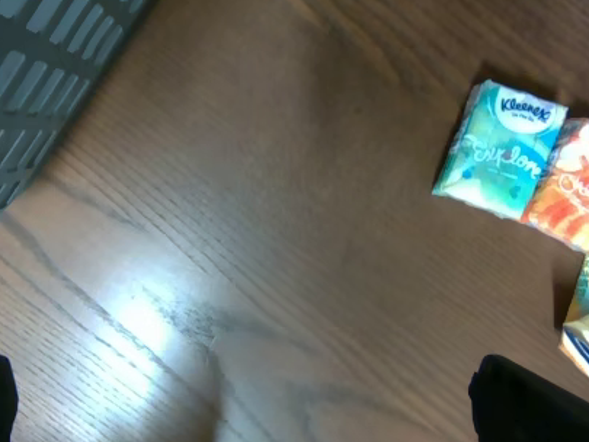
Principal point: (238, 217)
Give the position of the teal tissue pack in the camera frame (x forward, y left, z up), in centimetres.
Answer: (28.4, -15.5, 3.2)
